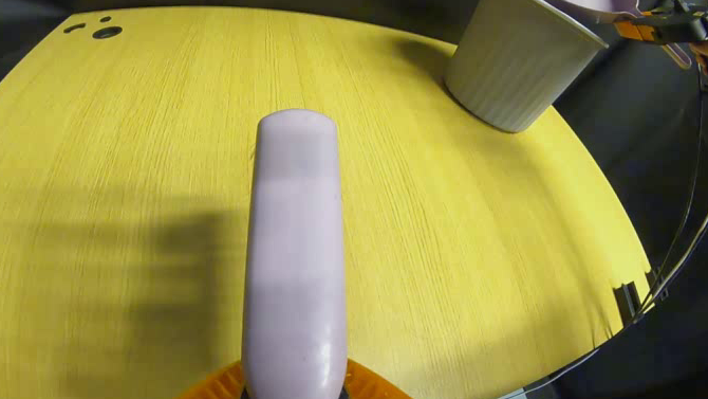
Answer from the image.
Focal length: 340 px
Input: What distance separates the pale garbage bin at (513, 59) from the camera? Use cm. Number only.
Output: 42.2
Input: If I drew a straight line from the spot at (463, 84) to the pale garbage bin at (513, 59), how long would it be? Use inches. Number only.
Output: 4.3
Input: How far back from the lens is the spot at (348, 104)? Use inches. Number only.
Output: 16.9
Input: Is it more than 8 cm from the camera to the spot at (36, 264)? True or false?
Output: true
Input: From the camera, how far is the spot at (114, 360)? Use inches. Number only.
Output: 6.8
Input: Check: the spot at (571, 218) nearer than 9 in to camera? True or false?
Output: false
